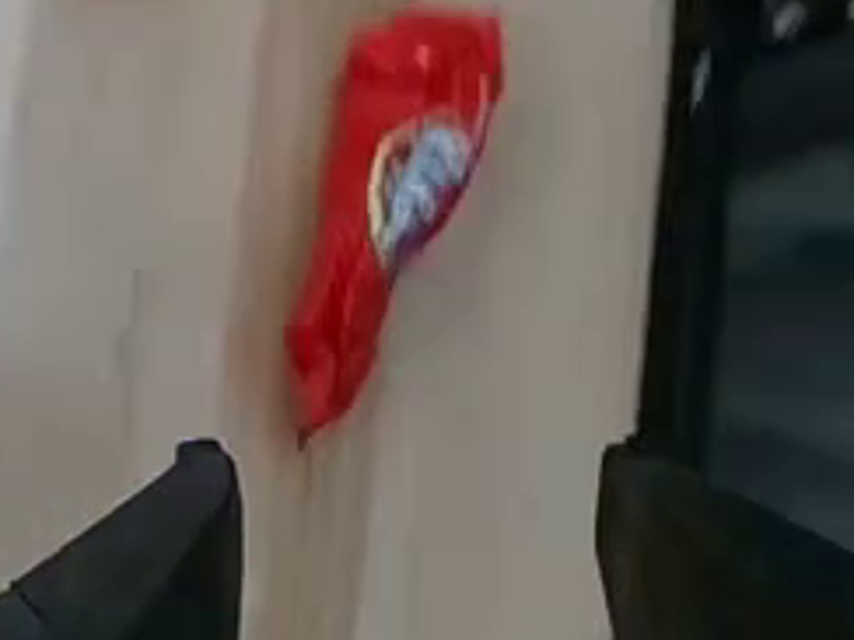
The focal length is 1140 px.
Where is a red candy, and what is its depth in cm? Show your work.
Position in the image: (425, 78)
Opposite edges: (339, 415), (440, 11)
Size in the image = √((440 - 339)² + (415 - 11)²) = 416 px
Actual size ≈ 8.1 cm
Depth = focal length · actual size / size in the image = 1140 · 8.1 / 416 = 22.2 cm
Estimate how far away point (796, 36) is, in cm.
25.2
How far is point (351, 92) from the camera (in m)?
0.218
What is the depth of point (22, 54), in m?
0.200
